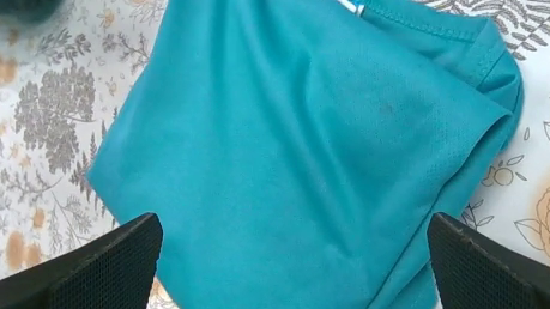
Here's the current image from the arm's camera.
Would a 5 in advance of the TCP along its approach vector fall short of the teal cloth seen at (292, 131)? No.
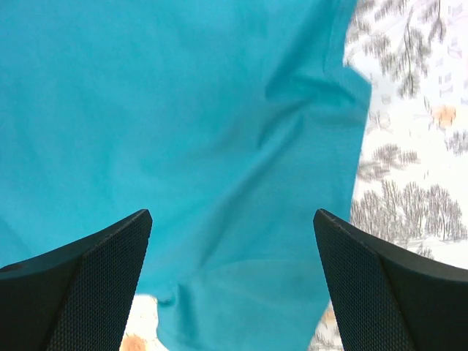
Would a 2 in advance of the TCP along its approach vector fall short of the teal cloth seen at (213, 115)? Yes.
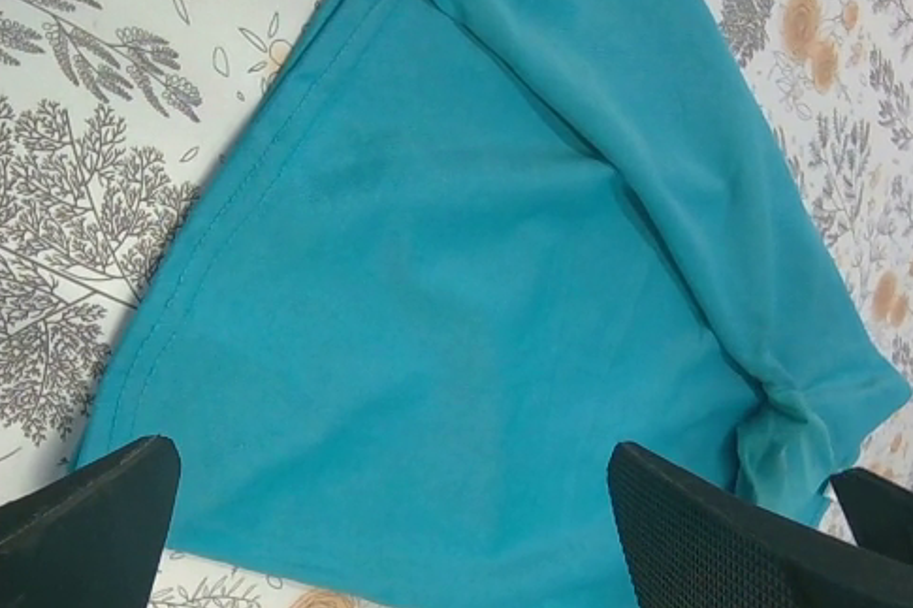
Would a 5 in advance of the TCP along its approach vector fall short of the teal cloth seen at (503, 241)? Yes.
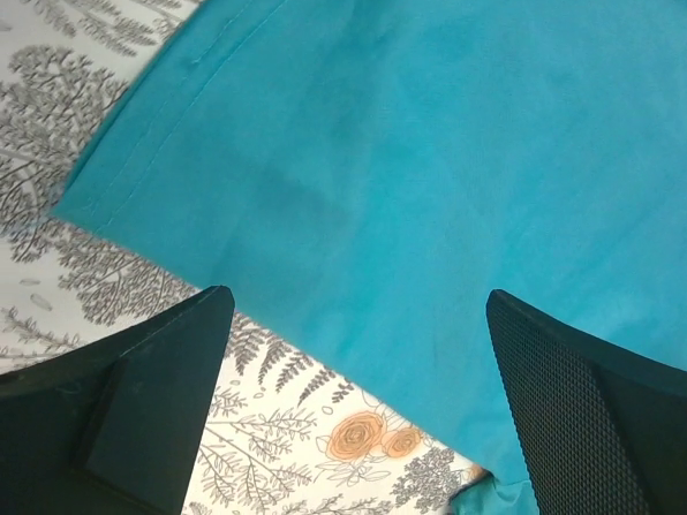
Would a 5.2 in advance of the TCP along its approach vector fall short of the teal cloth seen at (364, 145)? No.
